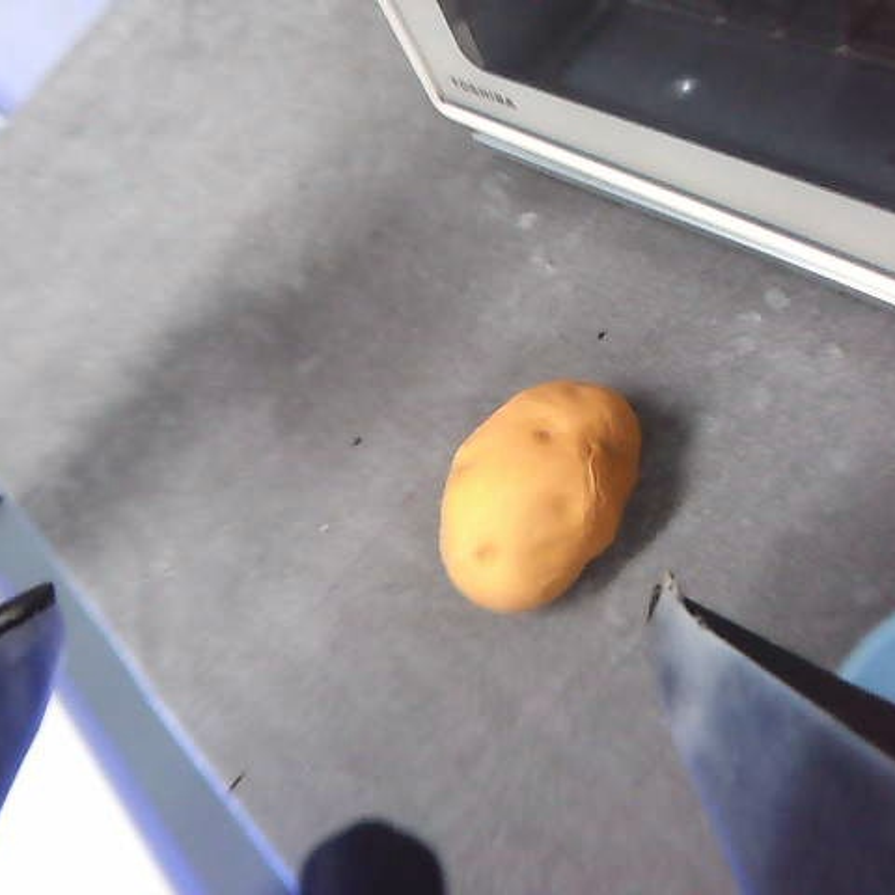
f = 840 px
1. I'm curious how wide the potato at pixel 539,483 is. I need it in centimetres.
6.4 cm, roughly.
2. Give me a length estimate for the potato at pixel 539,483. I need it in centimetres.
9.0 cm, roughly.
